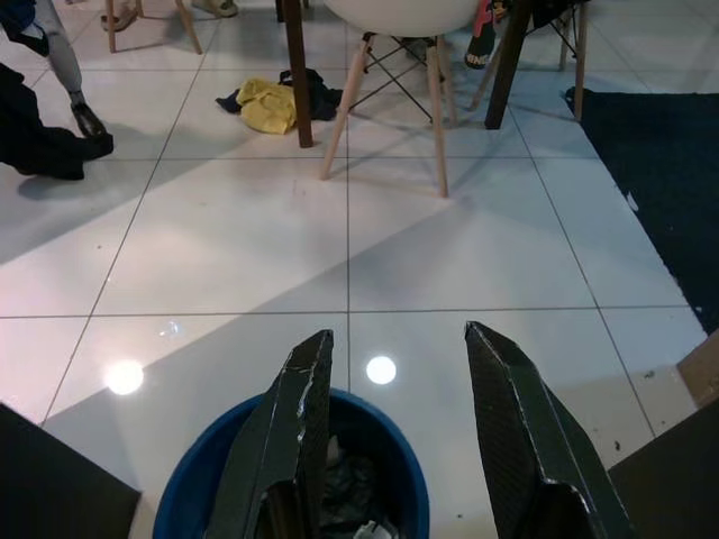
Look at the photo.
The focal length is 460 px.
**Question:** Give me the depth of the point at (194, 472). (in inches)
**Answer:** 20.0 inches.

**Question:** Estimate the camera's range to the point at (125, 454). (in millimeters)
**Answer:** 775 millimeters.

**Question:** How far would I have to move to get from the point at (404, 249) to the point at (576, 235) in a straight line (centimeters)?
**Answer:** 43.5 centimeters.

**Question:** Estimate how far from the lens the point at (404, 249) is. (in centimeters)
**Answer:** 107.6 centimeters.

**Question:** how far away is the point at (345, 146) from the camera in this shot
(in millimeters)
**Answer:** 1326 millimeters.

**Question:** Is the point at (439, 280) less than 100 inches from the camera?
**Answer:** Yes.

